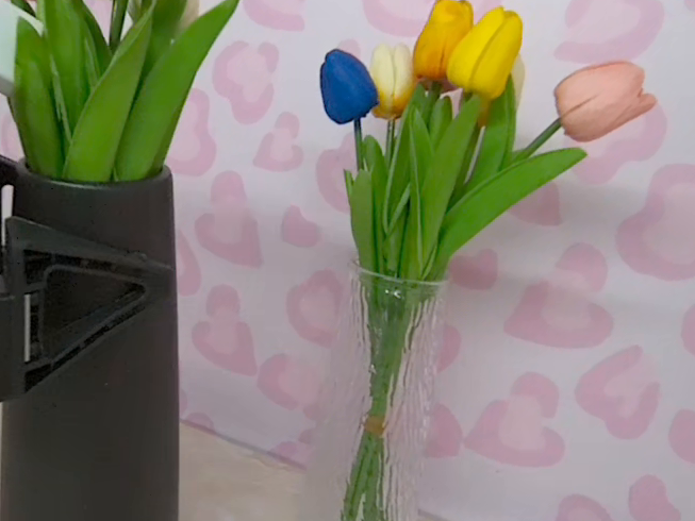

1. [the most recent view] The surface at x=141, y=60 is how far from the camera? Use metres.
About 0.278 m
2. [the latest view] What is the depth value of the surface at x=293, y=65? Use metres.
About 0.591 m
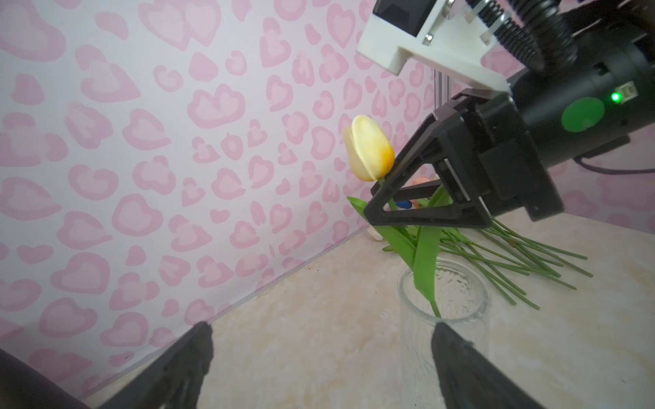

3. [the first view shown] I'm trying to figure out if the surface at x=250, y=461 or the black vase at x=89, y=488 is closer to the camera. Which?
The black vase at x=89, y=488
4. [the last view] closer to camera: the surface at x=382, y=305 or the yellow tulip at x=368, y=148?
The yellow tulip at x=368, y=148
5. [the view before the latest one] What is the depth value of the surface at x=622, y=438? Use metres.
About 0.559 m
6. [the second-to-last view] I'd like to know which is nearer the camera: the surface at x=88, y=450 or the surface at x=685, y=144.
The surface at x=88, y=450
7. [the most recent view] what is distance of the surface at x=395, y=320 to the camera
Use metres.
About 0.386 m
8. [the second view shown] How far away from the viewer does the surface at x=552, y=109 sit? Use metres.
About 0.115 m
